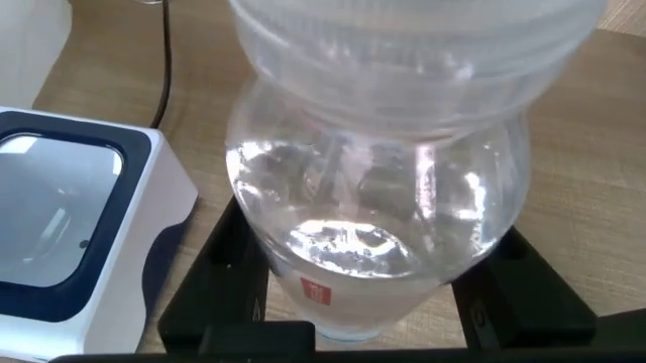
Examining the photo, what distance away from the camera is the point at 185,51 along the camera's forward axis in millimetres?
289

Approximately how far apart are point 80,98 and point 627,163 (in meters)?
0.44

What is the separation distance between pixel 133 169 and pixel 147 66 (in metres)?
0.17

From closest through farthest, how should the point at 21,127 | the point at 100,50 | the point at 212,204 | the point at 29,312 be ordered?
the point at 29,312
the point at 21,127
the point at 212,204
the point at 100,50

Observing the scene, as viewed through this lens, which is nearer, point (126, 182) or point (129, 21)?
point (126, 182)

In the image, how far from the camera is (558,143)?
0.27 metres

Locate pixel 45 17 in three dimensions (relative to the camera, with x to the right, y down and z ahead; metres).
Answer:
(-0.201, -0.118, 0.236)

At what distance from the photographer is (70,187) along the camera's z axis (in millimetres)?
152

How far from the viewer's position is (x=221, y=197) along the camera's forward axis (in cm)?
22.1

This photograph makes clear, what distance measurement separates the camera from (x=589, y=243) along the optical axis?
22.5cm

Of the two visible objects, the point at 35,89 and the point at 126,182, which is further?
the point at 35,89

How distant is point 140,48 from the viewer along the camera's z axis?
28.9 centimetres

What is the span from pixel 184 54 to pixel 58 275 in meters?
0.22

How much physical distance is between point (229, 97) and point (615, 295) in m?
0.30

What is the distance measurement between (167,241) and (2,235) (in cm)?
6.6

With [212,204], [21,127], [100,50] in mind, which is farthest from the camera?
[100,50]

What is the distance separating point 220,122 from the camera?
0.25 meters

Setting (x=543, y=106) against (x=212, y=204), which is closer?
(x=212, y=204)

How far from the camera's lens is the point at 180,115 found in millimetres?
254

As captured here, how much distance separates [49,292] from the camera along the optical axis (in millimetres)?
127

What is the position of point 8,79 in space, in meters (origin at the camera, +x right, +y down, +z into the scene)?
(-0.191, -0.061, 0.198)

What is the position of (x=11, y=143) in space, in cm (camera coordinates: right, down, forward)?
(-15.2, -1.7, 15.8)

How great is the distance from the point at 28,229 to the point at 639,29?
1.759ft
